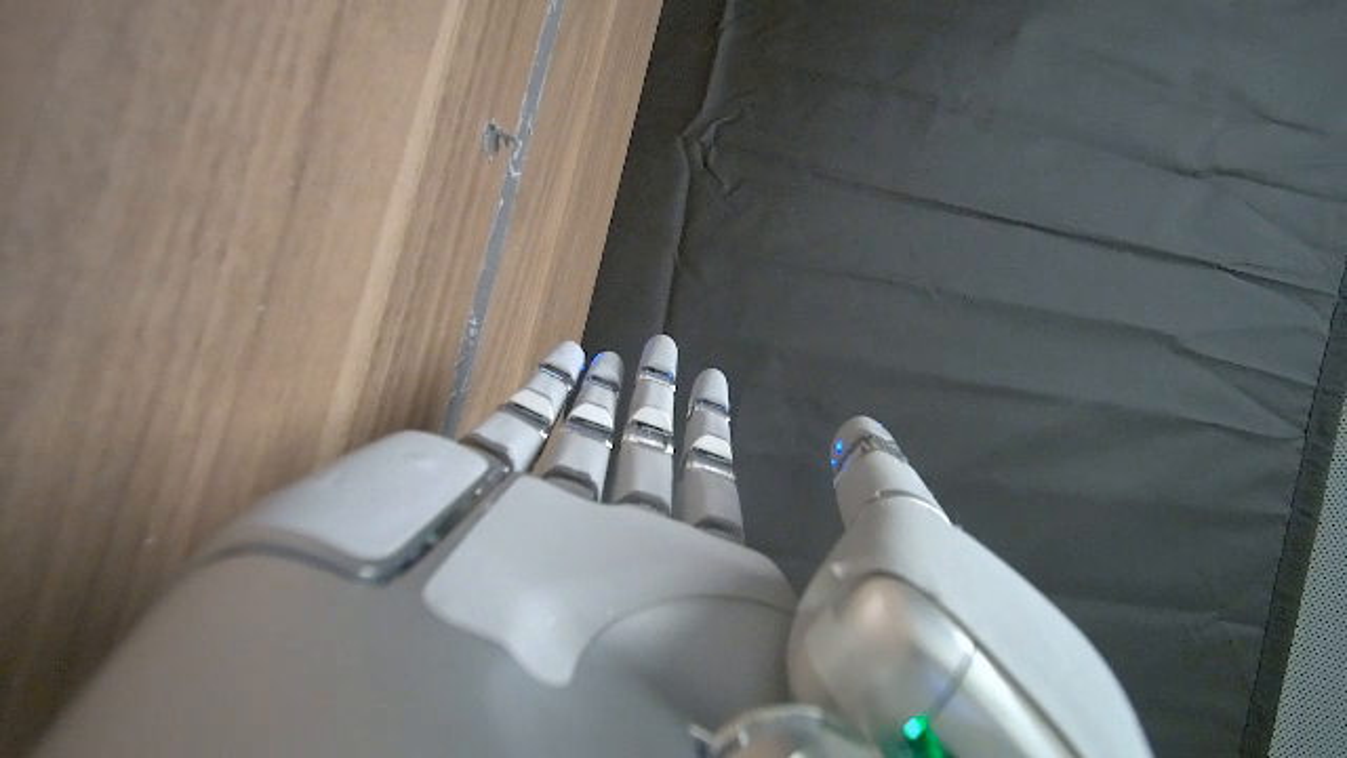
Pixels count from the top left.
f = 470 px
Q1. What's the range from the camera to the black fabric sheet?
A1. About 506 mm.

